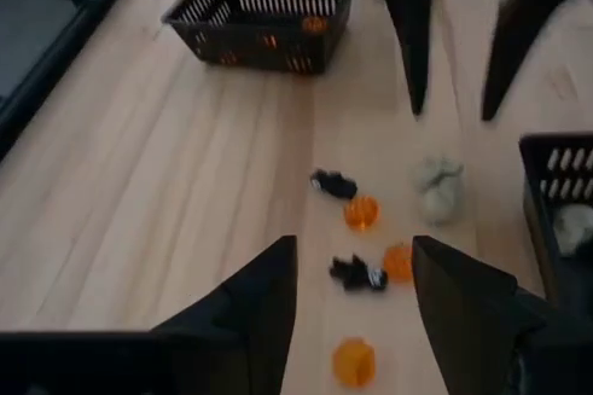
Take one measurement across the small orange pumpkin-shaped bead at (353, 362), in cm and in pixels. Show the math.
True size ≈ 2.2 cm
Edges: (332, 362), (375, 362)
Size in the image = 375 - 332 = 43 px
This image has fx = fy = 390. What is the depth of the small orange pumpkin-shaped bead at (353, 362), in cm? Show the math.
Distance from the camera = focal length * true size / size in the image = 390 * 2.2 / 43 = 20.0 cm
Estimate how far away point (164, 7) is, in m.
0.463
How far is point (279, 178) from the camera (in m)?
0.289
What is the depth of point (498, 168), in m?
0.271
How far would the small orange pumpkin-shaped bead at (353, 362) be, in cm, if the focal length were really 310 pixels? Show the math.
Distance from the camera = focal length * true size / size in the image = 310 * 2.2 / 43 = 15.9 cm
